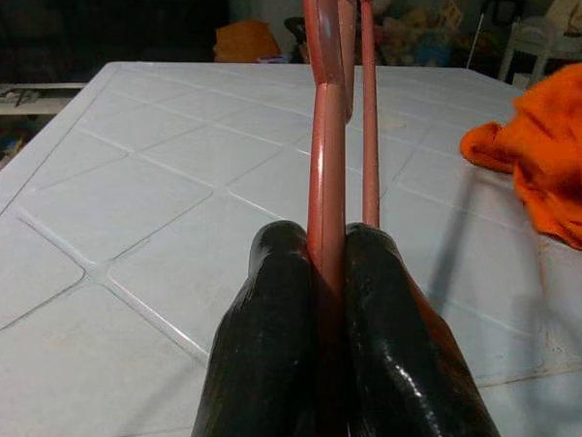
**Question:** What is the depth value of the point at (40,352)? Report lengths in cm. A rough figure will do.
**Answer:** 16 centimeters.

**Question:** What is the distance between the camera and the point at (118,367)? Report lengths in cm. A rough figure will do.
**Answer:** 16 centimeters.

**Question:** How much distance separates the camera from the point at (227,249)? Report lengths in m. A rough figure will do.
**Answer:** 0.24 meters.

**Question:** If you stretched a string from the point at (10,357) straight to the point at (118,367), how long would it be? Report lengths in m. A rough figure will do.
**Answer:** 0.04 meters.

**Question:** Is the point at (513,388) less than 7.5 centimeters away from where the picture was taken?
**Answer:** No.

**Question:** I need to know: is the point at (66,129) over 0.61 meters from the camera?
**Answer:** No.

